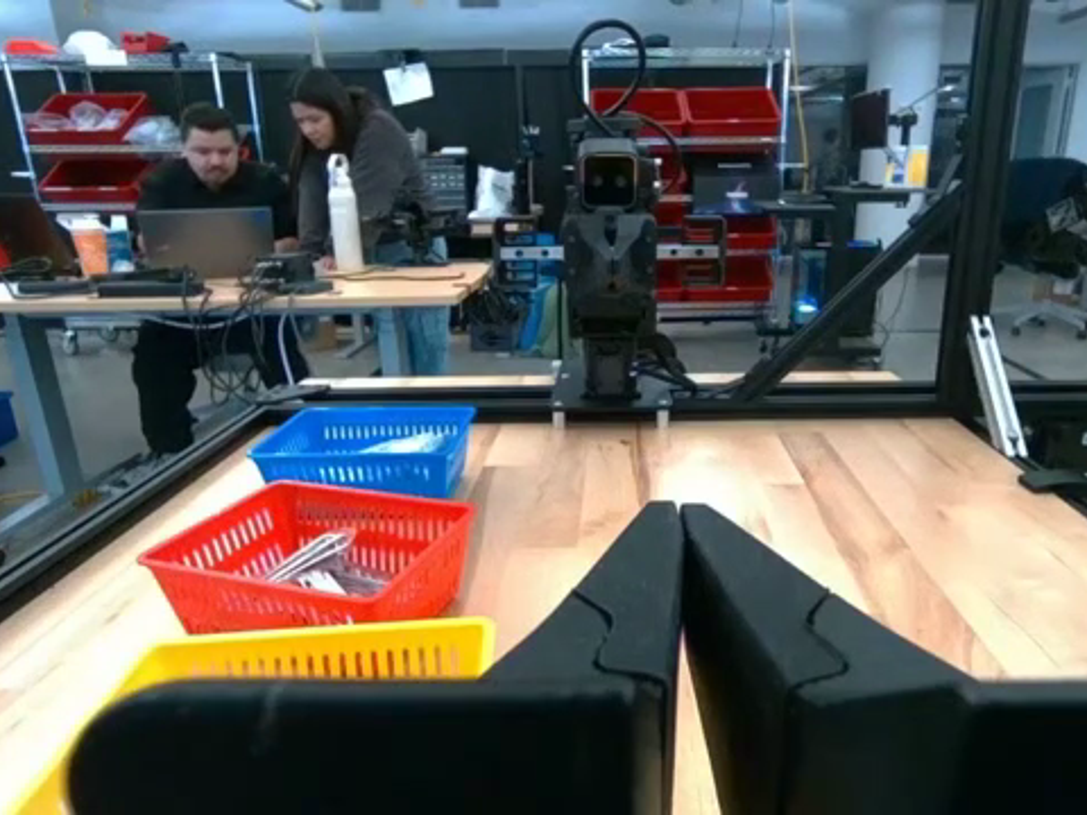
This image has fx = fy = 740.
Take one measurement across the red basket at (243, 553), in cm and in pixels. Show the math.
Physical size ~ 17.0 cm
Edges: (144, 564), (467, 543)
Apparent size = sqrt((467 - 144)**2 + (564 - 543)**2) = 324 px
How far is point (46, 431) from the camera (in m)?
2.591
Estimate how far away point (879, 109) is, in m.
3.692
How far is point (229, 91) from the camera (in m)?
3.933
